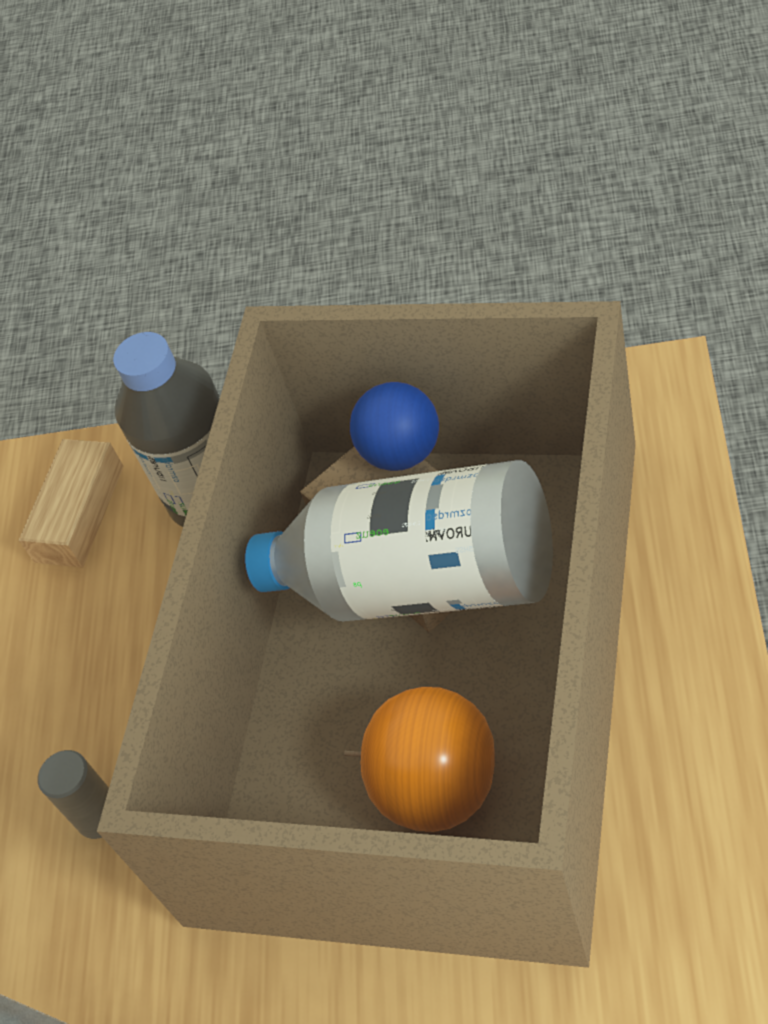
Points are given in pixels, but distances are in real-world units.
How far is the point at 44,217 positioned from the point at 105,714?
4.968 feet

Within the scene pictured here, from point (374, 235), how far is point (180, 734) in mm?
1412

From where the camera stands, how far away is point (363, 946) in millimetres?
710

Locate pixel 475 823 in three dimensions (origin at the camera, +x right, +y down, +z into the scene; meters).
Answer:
(0.045, 0.153, 0.731)

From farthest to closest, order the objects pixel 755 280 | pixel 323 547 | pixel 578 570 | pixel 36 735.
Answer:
1. pixel 755 280
2. pixel 36 735
3. pixel 323 547
4. pixel 578 570

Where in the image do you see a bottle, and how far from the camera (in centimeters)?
(165, 416), 79.6 centimeters

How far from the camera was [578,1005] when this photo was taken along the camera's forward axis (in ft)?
2.21

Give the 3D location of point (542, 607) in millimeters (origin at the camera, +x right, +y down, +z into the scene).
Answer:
(84, 51, 793)

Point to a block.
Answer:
[71,503]

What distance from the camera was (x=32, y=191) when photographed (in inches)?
87.55

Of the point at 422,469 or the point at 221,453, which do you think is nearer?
the point at 221,453

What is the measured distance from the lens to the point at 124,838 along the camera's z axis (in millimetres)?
640

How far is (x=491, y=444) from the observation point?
33.46 inches

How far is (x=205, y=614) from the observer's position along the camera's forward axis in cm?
72.6

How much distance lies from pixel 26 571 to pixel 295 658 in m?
0.19

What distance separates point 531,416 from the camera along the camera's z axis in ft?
2.70

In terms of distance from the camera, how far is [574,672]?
63.5 cm

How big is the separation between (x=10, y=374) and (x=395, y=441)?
135.2 centimetres

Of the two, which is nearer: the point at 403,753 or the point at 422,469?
the point at 403,753
